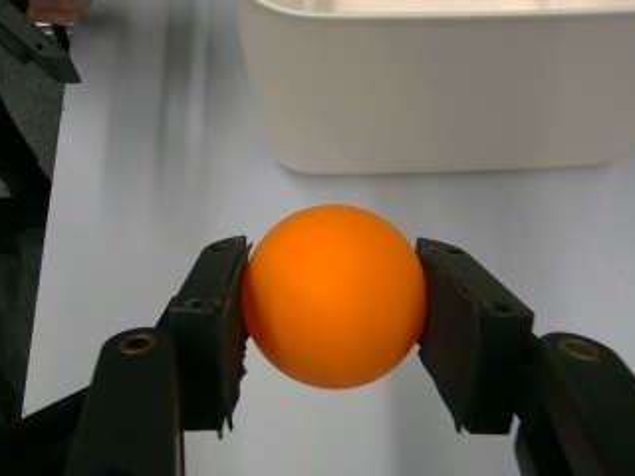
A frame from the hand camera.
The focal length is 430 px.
**Question:** In terms of distance to the camera, which is greater: the orange ball seen at (334, 296) or the surface at (491, 175)?
**Answer:** The surface at (491, 175)

**Question:** Can you tell me whether the surface at (10, 270) or the surface at (405, 391) is closer to the camera?
**Answer:** The surface at (405, 391)

**Question:** distance the orange ball seen at (334, 296) and the surface at (405, 391)
**Answer:** 8.0 inches

**Question:** Of the surface at (116, 270) and the surface at (479, 44), which lies nearer to the camera?
**Answer:** The surface at (479, 44)

**Question:** What is the distance between the camera and the surface at (264, 34)?
**Answer:** 6.3 inches

